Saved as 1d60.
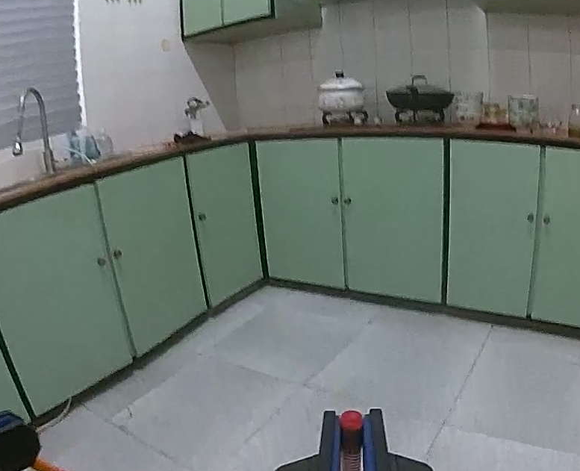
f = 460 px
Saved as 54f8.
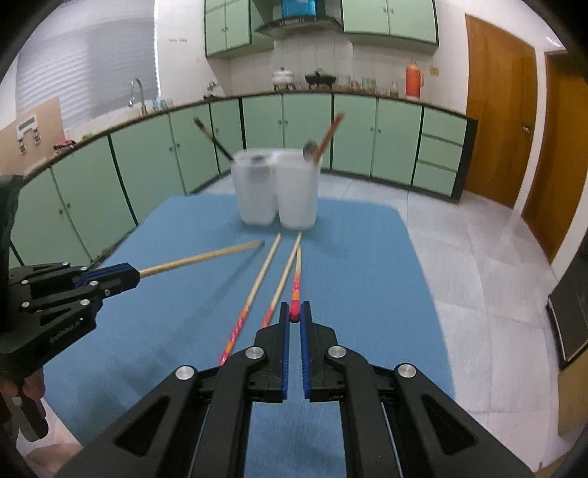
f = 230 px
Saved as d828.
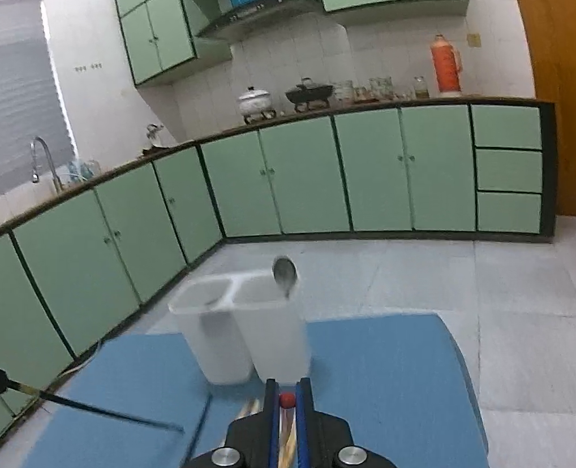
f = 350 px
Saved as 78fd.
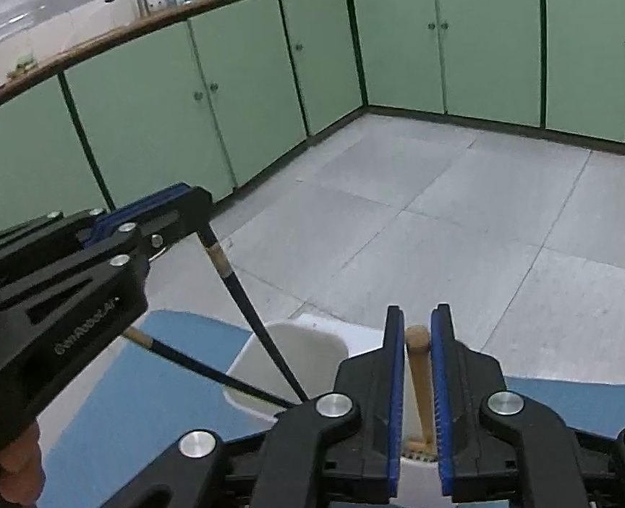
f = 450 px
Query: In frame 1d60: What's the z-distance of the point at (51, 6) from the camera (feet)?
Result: Approximately 5.7 ft
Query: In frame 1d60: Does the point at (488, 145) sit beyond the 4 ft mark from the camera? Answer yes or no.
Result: Yes
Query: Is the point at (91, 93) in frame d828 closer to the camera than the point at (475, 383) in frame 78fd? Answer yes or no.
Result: No
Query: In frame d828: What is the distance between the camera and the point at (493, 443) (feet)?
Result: Approximately 2.2 ft
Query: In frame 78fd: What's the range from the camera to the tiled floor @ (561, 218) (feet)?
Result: Approximately 4.0 ft
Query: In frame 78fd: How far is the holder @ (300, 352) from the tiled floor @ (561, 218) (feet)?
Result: Approximately 4.0 ft
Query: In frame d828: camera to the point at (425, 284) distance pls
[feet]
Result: Approximately 4.8 ft
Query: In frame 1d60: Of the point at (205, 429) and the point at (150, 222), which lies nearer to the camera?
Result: The point at (205, 429)
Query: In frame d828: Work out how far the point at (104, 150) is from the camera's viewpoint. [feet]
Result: Approximately 7.1 ft
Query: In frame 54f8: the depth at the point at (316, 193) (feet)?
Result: Approximately 1.2 ft
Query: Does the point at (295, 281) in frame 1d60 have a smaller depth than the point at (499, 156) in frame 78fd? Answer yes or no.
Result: No
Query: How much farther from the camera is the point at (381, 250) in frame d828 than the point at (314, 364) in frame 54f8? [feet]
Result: 5.9 ft
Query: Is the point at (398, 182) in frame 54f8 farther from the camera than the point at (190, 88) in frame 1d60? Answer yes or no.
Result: No
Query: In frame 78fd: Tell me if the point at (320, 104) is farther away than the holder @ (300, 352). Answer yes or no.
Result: Yes
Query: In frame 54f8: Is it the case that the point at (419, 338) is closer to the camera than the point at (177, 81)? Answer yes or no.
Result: Yes
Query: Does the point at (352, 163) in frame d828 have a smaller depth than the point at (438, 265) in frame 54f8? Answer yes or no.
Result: No
